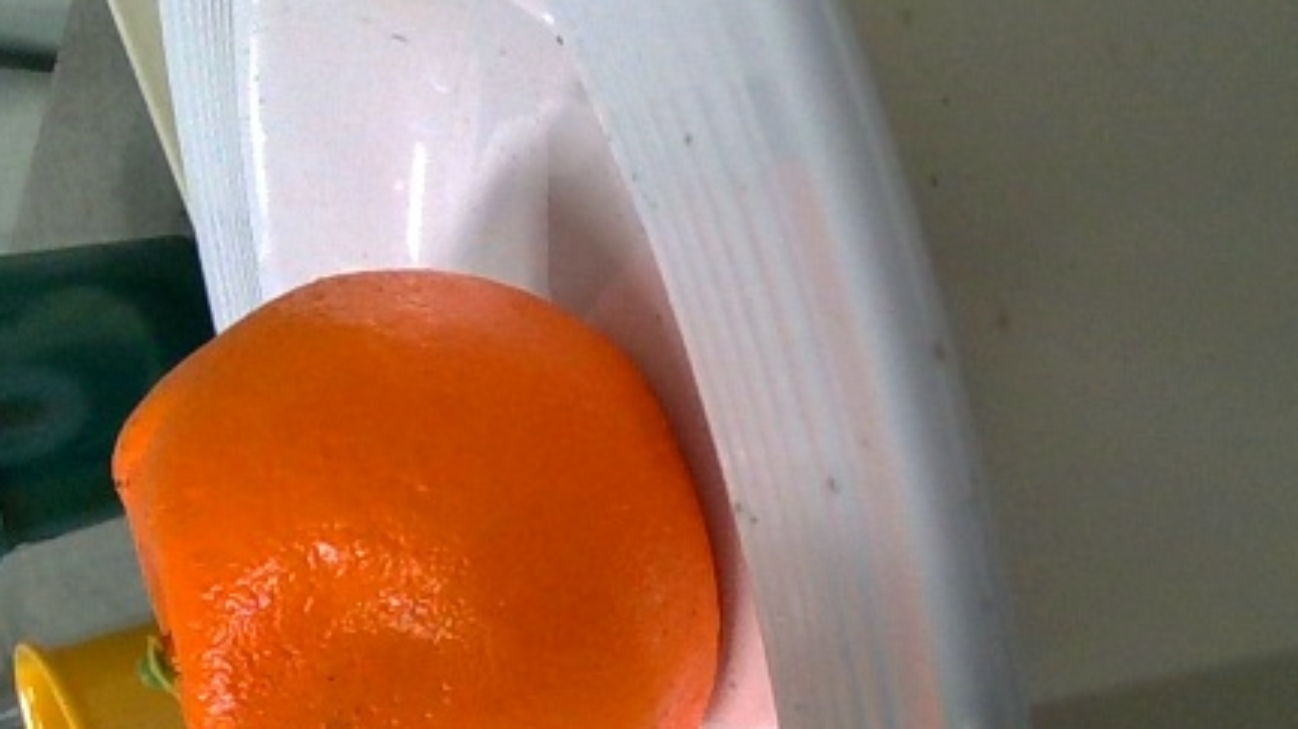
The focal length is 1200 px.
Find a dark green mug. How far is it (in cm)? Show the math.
Location: (25, 356)
Opposite edges: (31, 254), (91, 522)
Size in pixels = sqrt((91 - 31)**2 + (522 - 254)**2) = 275 px
Physical size ~ 6.6 cm
Distance from the camera = focal length * physical size / size in pixels = 1200 * 6.6 / 275 = 28.8 cm
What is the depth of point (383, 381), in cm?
12.1
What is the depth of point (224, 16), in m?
0.176
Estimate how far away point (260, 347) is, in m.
0.126
